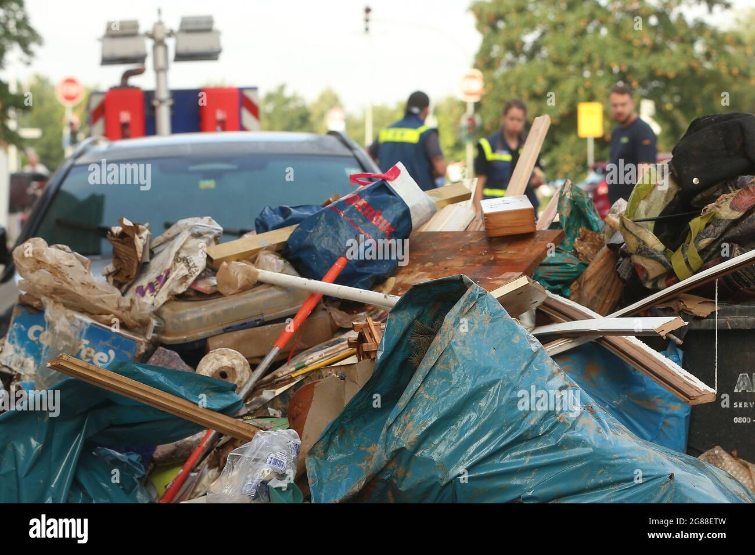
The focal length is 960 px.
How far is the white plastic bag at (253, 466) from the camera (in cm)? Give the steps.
Edges: (211, 484), (294, 484)
Physical size ≈ 28.4 cm
Size in the image = 294 − 211 = 83 px
Depth = focal length × physical size ÷ size in the image = 960 × 28.4 ÷ 83 = 328.5 cm
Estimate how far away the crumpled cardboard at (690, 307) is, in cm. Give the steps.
Edges: (657, 306), (716, 309)
Physical size ≈ 23.6 cm
Size in the image = √((716 − 657)² + (309 − 306)²) = 59 px
Depth = focal length × physical size ÷ size in the image = 960 × 23.6 ÷ 59 = 384.0 cm
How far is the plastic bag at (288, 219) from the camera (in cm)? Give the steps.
Edges: (254, 223), (323, 206)
Physical size ≈ 36.1 cm
Size in the image = √((323 − 254)² + (223 − 206)²) = 71 px
Depth = focal length × physical size ÷ size in the image = 960 × 36.1 ÷ 71 = 488.1 cm
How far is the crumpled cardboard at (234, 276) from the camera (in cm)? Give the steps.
Edges: (215, 278), (257, 278)
Physical size ≈ 18.9 cm
Size in the image = 257 − 215 = 42 px
Depth = focal length × physical size ÷ size in the image = 960 × 18.9 ÷ 42 = 432.0 cm
